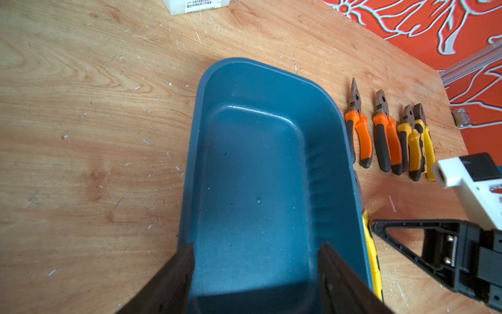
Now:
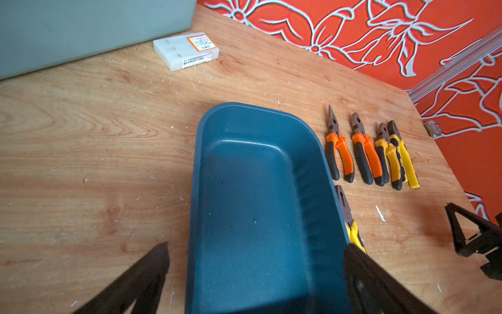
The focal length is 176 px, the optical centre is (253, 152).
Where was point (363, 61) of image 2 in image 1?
[397, 30]
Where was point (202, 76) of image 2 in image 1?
[209, 25]
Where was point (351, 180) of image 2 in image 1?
[366, 166]
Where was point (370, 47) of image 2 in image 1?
[409, 12]
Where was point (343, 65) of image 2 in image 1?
[373, 32]
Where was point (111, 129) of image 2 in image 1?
[96, 79]
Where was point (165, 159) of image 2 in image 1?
[160, 121]
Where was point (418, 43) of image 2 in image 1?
[469, 12]
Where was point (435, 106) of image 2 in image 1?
[469, 93]
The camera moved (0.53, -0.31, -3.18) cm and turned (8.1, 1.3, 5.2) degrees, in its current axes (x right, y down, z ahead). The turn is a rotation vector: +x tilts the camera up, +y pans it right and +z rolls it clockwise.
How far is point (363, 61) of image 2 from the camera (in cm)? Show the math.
Same point in image 1: (397, 30)
Lens distortion: small, but non-square pixels can throw off triangulation
Depth by eye ≈ 56.1 cm
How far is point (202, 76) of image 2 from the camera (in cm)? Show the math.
Same point in image 1: (209, 25)
Lens distortion: small, but non-square pixels can throw off triangulation
Depth by eye ≈ 30.2 cm
